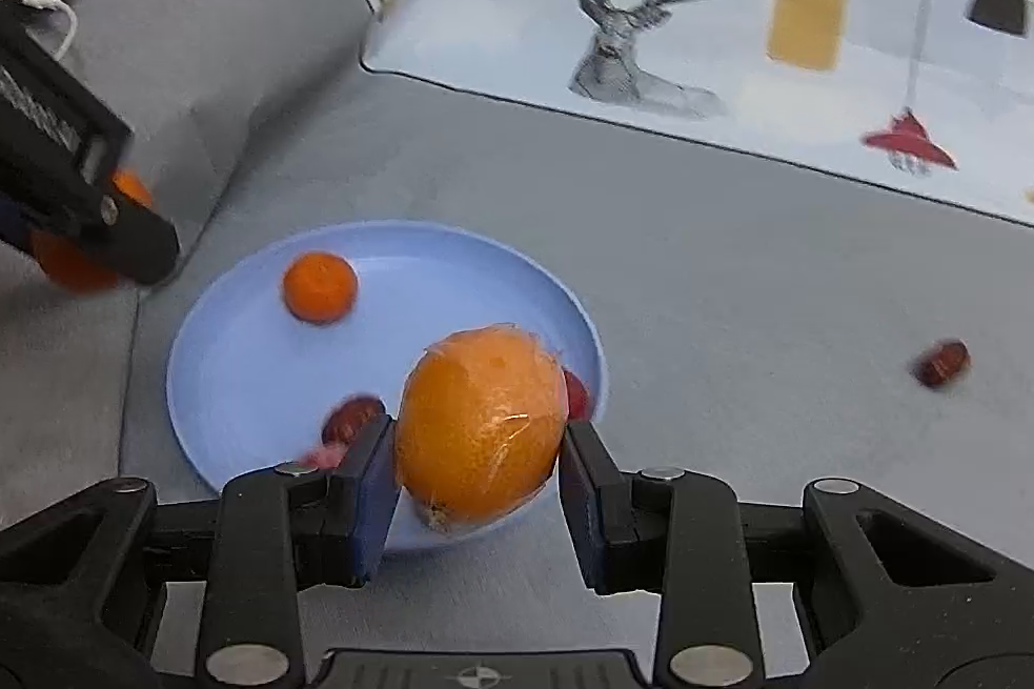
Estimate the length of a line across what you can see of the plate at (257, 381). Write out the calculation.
True size ~ 19.6 cm
Opposite edges: (167, 376), (578, 301)
Size in pixels = sqrt((578 - 167)**2 + (376 - 301)**2) = 418 px
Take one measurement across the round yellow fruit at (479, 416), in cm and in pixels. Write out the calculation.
True size ~ 3.4 cm
Opposite edges: (470, 330), (491, 520)
Size in pixels = sqrt((491 - 470)**2 + (520 - 330)**2) = 191 px
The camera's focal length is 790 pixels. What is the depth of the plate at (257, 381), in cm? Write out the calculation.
Distance from the camera = focal length * true size / size in pixels = 790 * 19.6 / 418 = 37.0 cm
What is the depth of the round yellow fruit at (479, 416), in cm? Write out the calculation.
Distance from the camera = focal length * true size / size in pixels = 790 * 3.4 / 191 = 14.1 cm
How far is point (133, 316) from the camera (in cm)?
37.4
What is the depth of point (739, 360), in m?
0.38
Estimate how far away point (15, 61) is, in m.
0.10
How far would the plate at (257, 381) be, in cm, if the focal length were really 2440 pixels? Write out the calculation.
Distance from the camera = focal length * true size / size in pixels = 2440 * 19.6 / 418 = 114.4 cm
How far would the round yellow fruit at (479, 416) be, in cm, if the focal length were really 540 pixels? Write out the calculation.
Distance from the camera = focal length * true size / size in pixels = 540 * 3.4 / 191 = 9.6 cm
